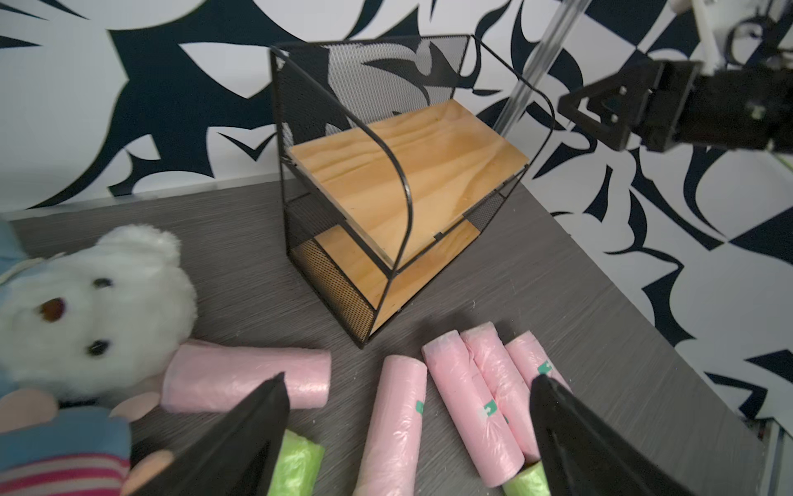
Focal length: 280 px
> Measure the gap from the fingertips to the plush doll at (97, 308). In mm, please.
It's 254 mm.
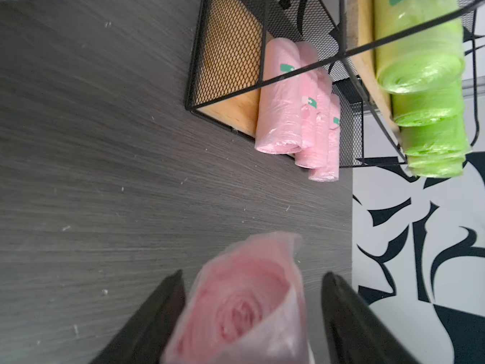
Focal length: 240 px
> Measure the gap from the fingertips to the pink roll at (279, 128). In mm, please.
It's 208 mm.
